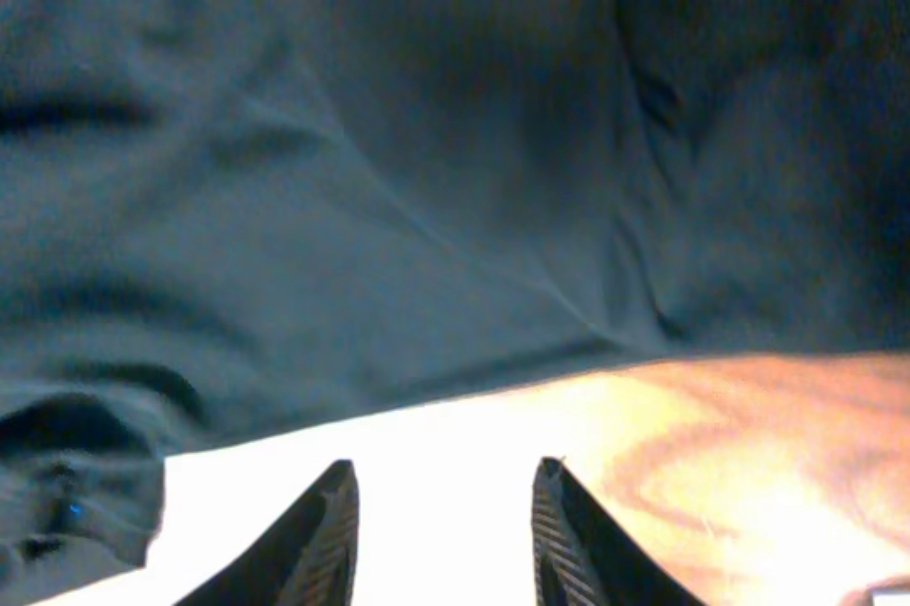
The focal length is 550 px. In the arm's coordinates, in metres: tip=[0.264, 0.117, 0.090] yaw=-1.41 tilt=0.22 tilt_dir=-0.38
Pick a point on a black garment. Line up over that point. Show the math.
Black garment: at (295, 212)
Going straight down, the gripper lands at: (414, 329)
Error right in the picture ≈ -0.039 m
Error up in the picture ≈ 0.042 m
Picture right, in the arm's axes = (cos(yaw), sin(yaw)) = (cos(-1.41), sin(-1.41)) = (0.160, -0.987)
Picture up, in the arm's axes = (-sin(yaw), cos(yaw)) = (0.987, 0.160)
Move = error right × picture right + error up × picture up = -0.039 × (0.160, -0.987) + 0.042 × (0.987, 0.160) = (0.035, 0.045) m
Goal = tip + move = (0.264, 0.117) + (0.035, 0.045) = (0.299, 0.162) m
Distance to move = √(0.035² + 0.045²) = 0.057 m
Lined up to begin with (within 0.02 m)? 0.057 ≥ 0.02, so no
